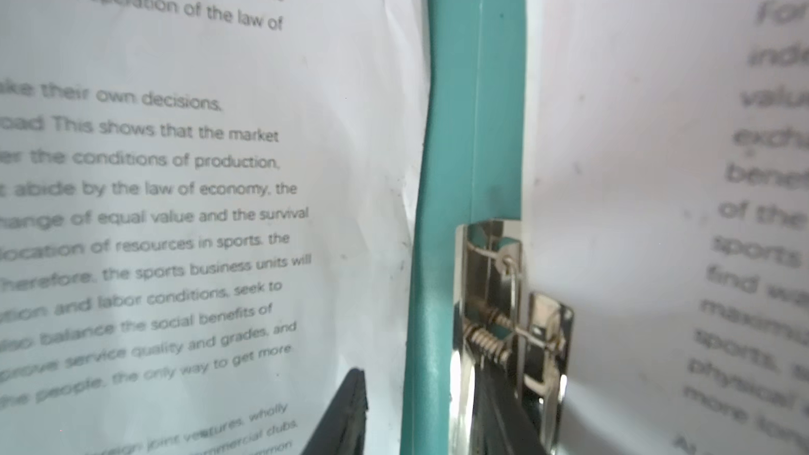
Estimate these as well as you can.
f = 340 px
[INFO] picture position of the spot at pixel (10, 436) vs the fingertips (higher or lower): Lower.
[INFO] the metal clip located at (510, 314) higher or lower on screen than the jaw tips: Higher.
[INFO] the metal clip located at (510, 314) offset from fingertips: Right by 0.030 m / up by 0.010 m / forward by 0.015 m.
